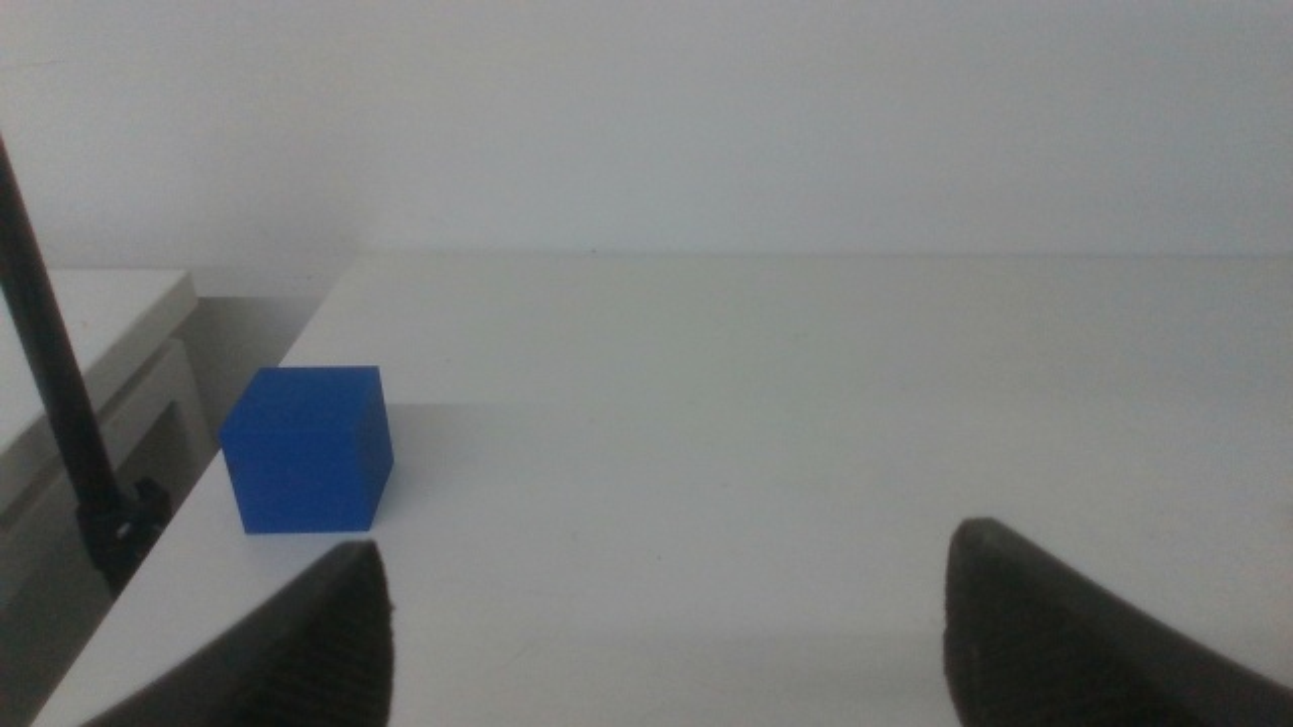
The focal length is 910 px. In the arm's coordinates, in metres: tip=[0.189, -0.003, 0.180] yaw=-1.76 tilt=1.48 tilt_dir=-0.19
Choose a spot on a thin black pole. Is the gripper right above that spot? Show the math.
Thin black pole: at (49, 346)
Spot straight below the gripper: below the picture
Error right in the picture ≈ -0.284 m
Error up in the picture ≈ 0.302 m
Picture right, in the arm's axes = (cos(yaw), sin(yaw)) = (cos(-1.76), sin(-1.76)) = (-0.188, -0.982)
Picture up, in the arm's axes = (-sin(yaw), cos(yaw)) = (0.982, -0.188)
Move = error right × picture right + error up × picture up = -0.284 × (-0.188, -0.982) + 0.302 × (0.982, -0.188) = (0.350, 0.222) m
Target = tip + move = (0.189, -0.003) + (0.350, 0.222) = (0.539, 0.219) m
Distance to move = √(0.350² + 0.222²) = 0.414 m
Lined up (within 0.02 m)? 0.414 ≥ 0.02, so no
